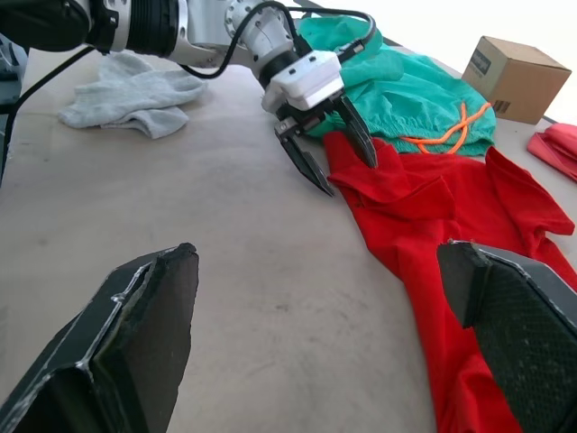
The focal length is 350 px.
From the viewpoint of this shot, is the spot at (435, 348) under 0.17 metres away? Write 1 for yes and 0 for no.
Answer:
0
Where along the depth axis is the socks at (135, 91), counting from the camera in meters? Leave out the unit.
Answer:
0.437
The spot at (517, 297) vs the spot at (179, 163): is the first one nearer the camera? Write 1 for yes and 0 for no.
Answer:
1
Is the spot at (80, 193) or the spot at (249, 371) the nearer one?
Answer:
spot at (249, 371)
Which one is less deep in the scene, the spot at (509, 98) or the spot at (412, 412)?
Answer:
spot at (412, 412)
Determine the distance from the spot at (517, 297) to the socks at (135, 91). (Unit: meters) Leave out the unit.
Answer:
0.469
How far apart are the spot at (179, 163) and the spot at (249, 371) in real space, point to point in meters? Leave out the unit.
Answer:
0.223
